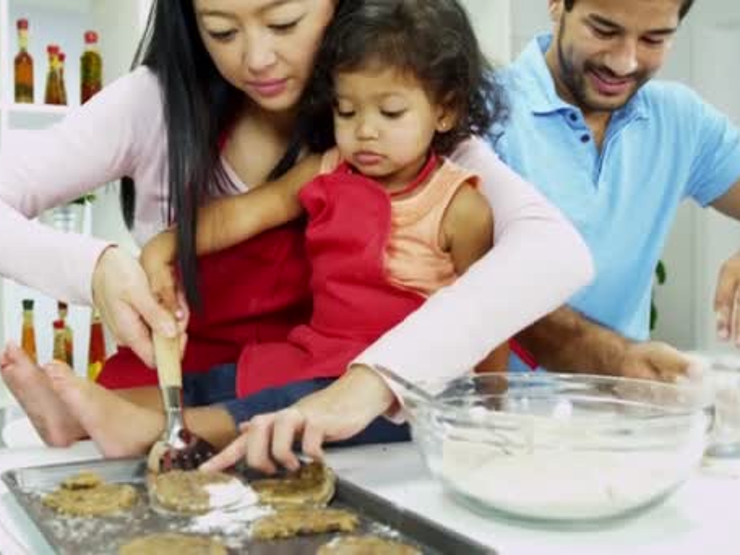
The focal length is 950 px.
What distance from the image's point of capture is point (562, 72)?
5.80 feet

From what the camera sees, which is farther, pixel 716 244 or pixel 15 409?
pixel 716 244

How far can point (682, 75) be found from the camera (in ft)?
14.0

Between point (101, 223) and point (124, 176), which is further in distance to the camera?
point (101, 223)

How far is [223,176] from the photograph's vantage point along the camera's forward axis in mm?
1315

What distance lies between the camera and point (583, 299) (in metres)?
1.74

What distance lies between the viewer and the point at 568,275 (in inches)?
41.3

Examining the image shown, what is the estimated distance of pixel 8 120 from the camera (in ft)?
8.90

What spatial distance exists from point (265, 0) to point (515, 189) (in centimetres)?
38

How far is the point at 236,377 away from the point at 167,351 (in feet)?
0.83

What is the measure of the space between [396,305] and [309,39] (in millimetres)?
351

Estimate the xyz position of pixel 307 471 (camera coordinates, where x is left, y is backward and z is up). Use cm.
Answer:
(5, -82, -17)

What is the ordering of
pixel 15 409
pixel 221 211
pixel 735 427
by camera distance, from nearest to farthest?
pixel 735 427 → pixel 221 211 → pixel 15 409

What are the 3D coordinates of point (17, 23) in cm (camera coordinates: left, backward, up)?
(105, -284, 76)

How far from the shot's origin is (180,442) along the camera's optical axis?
0.93m

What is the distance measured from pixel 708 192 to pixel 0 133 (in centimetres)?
185

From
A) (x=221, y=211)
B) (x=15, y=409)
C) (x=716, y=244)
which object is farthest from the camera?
(x=716, y=244)

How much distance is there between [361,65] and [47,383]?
0.53 meters

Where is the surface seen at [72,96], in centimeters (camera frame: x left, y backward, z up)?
(92, -295, 56)

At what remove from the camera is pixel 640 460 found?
72 cm

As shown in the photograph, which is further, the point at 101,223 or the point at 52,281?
the point at 101,223

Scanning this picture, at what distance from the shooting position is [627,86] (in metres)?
1.66

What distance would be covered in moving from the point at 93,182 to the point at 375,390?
0.57 metres
